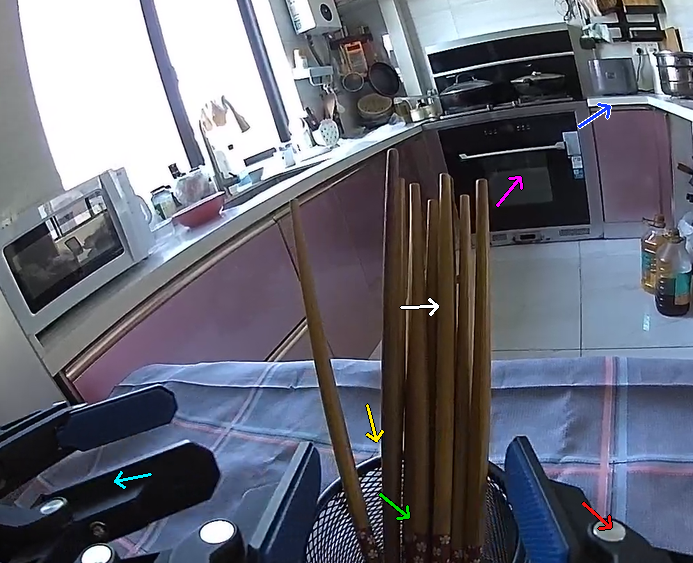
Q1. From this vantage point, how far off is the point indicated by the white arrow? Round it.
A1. Approximately 16 centimetres.

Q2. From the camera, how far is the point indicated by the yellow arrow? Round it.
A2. Somewhere near 31 centimetres.

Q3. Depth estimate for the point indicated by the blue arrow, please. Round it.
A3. 169 centimetres or so.

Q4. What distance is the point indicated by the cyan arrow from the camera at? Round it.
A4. Maybe 9 centimetres.

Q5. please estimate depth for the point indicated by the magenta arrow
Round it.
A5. 210 centimetres or so.

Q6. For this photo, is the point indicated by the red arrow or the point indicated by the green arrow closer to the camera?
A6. It's the point indicated by the red arrow.

